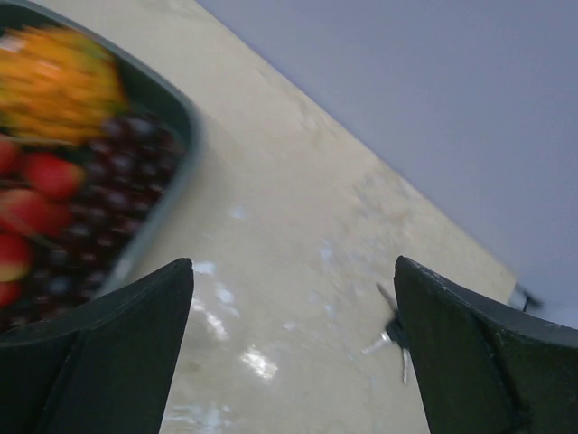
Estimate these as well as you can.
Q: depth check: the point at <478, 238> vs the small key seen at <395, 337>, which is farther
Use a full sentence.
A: Of the point at <478, 238> and the small key seen at <395, 337>, the more distant from the viewpoint is the point at <478, 238>.
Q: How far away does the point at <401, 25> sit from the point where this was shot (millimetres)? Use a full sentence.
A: The distance from the camera to the point at <401, 25> is 318 mm.
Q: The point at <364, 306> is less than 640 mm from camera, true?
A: Yes.
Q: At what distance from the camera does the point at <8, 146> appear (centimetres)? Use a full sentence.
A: In this image, the depth of the point at <8, 146> is roughly 28.2 cm.
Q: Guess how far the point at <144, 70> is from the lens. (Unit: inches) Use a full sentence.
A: The z-distance from the camera to the point at <144, 70> is 13.2 in.
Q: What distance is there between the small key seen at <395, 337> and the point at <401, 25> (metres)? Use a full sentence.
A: The distance separating the small key seen at <395, 337> and the point at <401, 25> is roughly 0.320 m.
